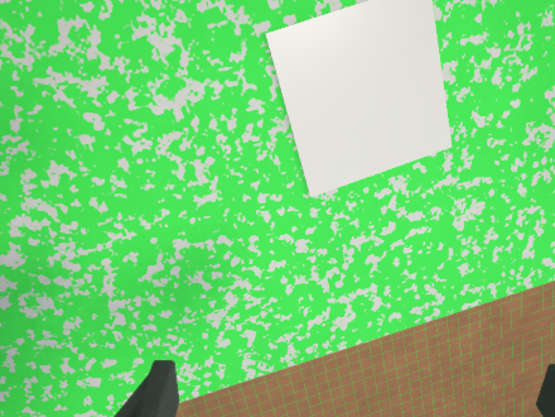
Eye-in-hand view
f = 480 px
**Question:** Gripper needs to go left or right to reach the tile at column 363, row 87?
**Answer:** right

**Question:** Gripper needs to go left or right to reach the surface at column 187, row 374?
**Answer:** left

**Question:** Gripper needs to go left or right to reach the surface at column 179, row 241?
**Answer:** left

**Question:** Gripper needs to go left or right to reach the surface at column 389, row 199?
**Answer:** right

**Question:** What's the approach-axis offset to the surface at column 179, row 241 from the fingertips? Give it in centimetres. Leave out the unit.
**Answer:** 18.3

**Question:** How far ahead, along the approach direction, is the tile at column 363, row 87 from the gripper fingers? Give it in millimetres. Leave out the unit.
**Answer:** 215

